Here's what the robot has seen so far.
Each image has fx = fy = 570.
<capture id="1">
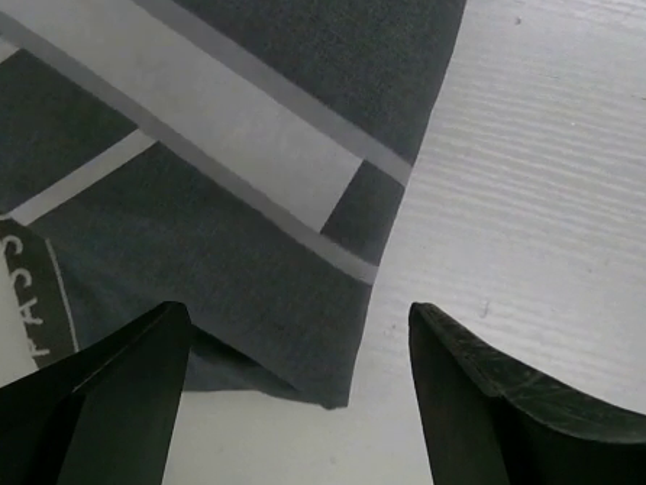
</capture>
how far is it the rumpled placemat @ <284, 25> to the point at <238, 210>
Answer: 5.9 centimetres
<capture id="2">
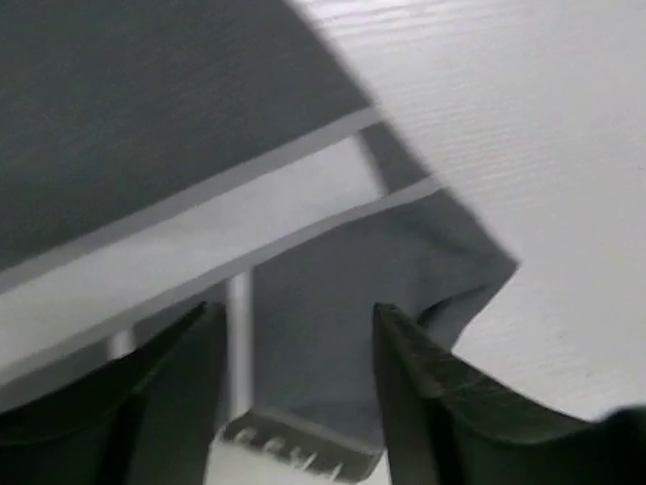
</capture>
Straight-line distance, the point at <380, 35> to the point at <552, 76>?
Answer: 7.2 centimetres
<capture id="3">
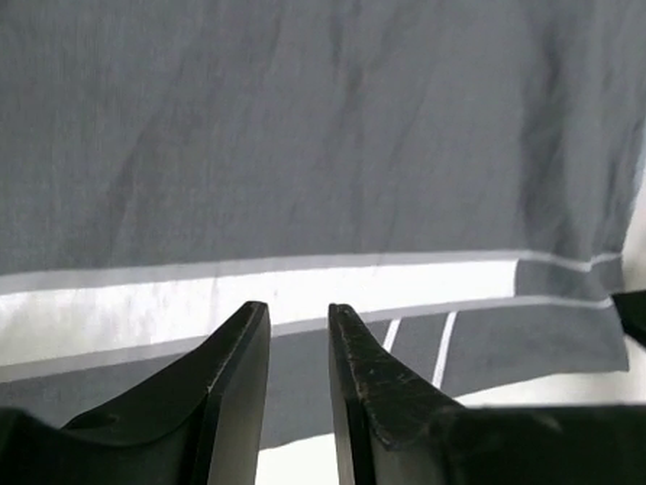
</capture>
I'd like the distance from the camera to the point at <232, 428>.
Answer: 10.3 centimetres
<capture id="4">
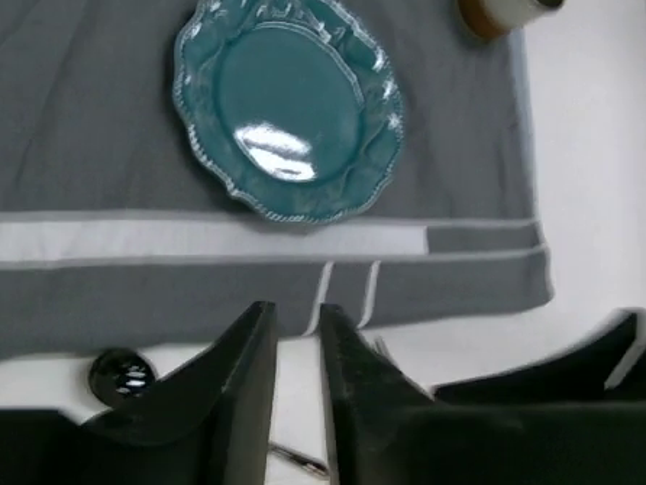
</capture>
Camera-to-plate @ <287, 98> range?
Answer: 45.9 centimetres
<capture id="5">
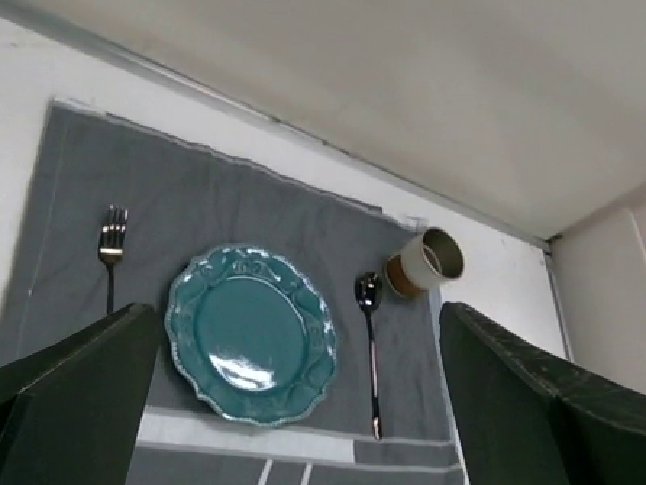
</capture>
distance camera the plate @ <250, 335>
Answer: 61.3 centimetres
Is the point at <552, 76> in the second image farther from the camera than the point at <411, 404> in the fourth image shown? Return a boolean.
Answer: True
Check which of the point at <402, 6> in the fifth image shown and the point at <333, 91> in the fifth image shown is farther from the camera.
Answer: The point at <333, 91> in the fifth image shown
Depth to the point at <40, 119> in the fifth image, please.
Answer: 59.0 centimetres
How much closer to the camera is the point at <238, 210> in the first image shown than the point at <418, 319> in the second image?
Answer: 4.0 centimetres
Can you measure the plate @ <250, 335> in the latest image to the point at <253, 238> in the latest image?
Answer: 12.1 centimetres
